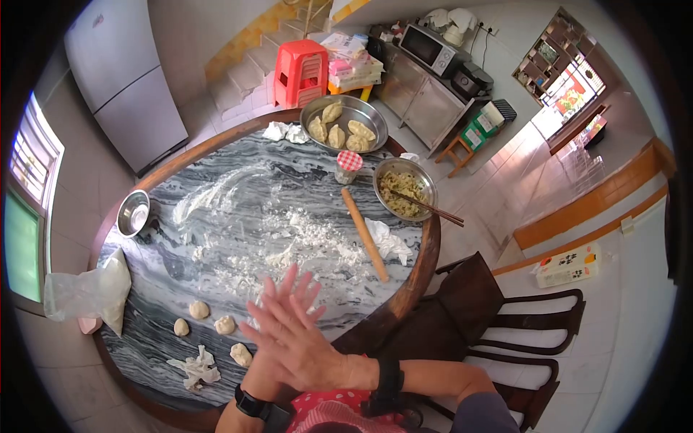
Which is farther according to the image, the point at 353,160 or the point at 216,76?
the point at 216,76

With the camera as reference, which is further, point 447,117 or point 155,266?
point 447,117

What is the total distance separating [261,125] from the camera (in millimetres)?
688

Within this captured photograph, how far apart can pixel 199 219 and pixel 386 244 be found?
1.738 feet

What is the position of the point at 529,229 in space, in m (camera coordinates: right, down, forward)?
(1.699, 0.013, 1.520)

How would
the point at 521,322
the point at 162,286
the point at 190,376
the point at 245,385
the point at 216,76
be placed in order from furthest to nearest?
1. the point at 216,76
2. the point at 521,322
3. the point at 162,286
4. the point at 190,376
5. the point at 245,385

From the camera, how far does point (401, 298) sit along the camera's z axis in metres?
0.570

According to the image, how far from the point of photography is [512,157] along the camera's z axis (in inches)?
100.74

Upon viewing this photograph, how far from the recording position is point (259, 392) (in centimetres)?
23.8

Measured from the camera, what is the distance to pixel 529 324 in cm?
68.3

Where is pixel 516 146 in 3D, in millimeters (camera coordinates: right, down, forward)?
(2783, -1321, 2619)

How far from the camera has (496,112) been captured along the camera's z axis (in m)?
1.127

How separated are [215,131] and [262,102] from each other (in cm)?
51.3

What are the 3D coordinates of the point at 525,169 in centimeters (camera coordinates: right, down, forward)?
(299.7, -97.4, 267.5)

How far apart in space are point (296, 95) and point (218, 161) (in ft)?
3.989

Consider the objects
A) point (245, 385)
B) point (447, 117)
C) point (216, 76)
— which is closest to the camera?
point (245, 385)

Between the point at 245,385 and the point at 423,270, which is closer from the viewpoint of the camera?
the point at 245,385

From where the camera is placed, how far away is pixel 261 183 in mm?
604

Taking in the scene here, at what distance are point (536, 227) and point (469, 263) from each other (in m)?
1.102

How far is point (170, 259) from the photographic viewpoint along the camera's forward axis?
47.3 cm

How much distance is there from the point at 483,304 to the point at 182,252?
4.506ft

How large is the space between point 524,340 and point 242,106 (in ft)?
8.506

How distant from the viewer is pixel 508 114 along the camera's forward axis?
45.01 inches
